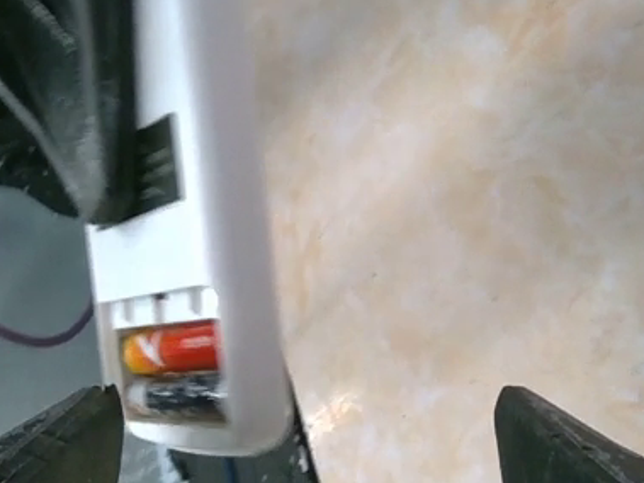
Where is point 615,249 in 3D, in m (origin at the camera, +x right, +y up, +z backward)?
(0.118, -0.003, -0.293)

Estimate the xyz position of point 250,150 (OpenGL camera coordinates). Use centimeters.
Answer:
(-1.4, 1.7, -14.3)

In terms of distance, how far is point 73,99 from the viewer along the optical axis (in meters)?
0.153

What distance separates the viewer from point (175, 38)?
0.142 meters

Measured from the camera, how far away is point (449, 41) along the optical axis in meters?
0.382

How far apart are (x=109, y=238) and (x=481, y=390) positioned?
0.210 m

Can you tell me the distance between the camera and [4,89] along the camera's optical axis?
0.165m

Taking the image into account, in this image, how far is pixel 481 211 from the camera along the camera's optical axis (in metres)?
0.345

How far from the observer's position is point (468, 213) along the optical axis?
0.350m

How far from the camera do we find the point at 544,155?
32.6 cm

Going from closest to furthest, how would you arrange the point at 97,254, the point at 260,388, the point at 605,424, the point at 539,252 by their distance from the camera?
the point at 260,388 → the point at 97,254 → the point at 605,424 → the point at 539,252

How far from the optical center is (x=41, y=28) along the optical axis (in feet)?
0.519

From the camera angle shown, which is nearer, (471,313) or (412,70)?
(471,313)

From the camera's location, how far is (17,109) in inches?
6.44

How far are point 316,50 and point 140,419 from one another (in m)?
0.338

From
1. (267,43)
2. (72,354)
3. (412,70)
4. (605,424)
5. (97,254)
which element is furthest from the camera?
(72,354)

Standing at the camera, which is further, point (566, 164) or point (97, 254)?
point (566, 164)

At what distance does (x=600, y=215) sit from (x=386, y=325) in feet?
0.392

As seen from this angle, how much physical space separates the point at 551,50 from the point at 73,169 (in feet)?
0.817

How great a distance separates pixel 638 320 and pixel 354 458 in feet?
0.520

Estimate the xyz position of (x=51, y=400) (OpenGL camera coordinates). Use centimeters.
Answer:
(-22.6, -13.3, -60.6)

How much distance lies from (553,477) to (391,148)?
0.297 meters

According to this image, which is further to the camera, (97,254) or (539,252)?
(539,252)
